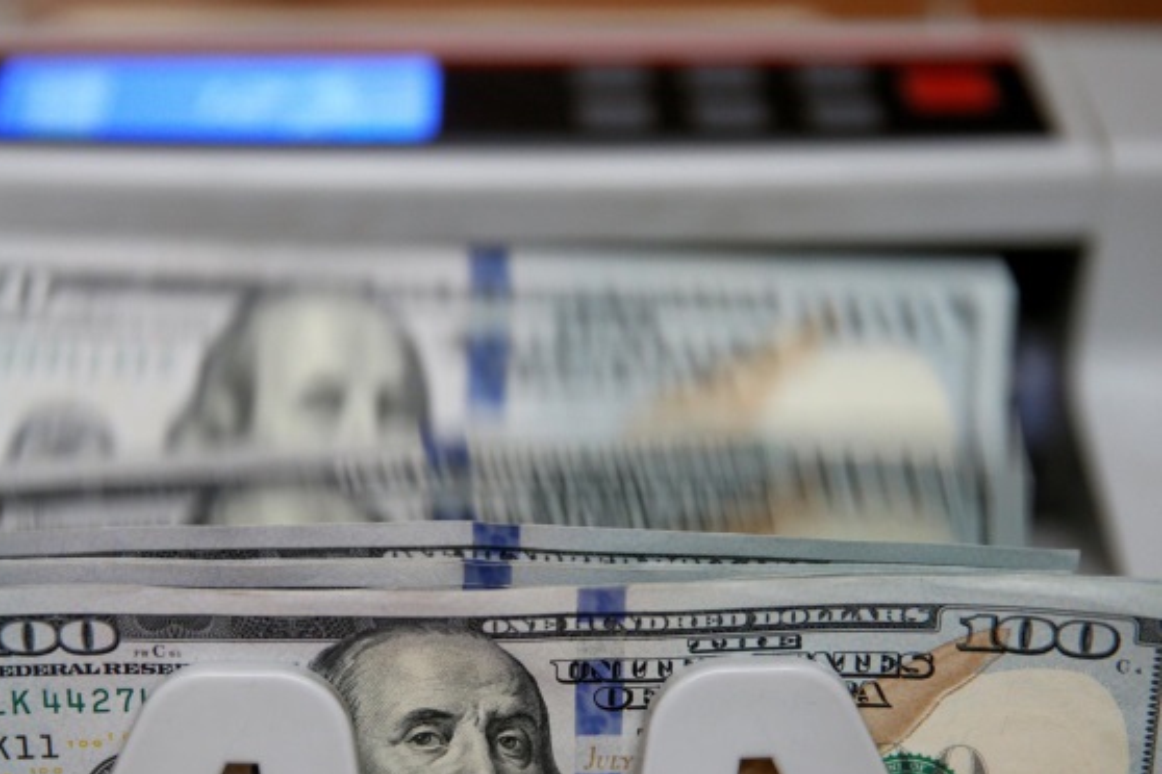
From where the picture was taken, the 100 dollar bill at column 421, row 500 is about 32.3 centimetres away.
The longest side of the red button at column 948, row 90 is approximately 1.5 centimetres.
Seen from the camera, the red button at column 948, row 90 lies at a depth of 35.4 centimetres.
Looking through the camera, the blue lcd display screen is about 35.5 centimetres away.
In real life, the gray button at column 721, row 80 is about 1.3 centimetres long.
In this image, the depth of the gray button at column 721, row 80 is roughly 35.8 centimetres.
